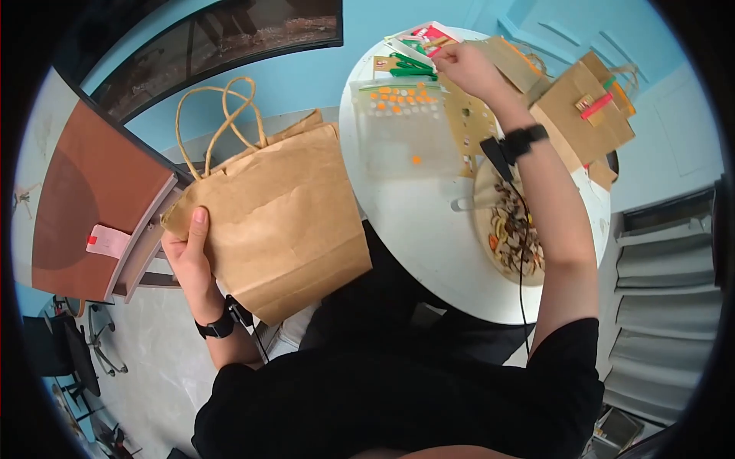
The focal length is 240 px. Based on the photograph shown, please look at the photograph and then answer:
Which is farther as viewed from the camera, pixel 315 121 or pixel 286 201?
pixel 286 201

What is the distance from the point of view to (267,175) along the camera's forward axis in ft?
0.668

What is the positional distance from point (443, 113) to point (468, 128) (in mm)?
66

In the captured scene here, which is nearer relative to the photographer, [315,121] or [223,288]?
[315,121]

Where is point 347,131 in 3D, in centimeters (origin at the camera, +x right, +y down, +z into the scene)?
(-4.8, -19.6, 42.6)

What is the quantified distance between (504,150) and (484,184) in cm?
13.7

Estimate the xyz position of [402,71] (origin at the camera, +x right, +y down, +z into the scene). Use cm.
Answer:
(6.8, -36.8, 44.2)

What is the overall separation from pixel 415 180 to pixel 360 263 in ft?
0.601

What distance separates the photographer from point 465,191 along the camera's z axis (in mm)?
425

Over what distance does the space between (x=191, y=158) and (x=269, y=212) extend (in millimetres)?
1109

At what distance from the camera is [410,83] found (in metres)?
0.435

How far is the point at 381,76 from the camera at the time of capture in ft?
1.479

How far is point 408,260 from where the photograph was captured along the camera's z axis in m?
0.408

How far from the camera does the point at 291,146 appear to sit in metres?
0.188

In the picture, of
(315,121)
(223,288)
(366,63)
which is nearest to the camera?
(315,121)

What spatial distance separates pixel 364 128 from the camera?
423 mm

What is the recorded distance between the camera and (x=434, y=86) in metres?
0.437

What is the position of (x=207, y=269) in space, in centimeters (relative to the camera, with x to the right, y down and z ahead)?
(-19.1, 4.3, 22.1)

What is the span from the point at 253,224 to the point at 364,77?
42.3cm

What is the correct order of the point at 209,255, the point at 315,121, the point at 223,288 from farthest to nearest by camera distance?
the point at 223,288 > the point at 209,255 > the point at 315,121

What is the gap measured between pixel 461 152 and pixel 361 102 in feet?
0.750

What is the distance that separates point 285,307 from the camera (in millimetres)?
340
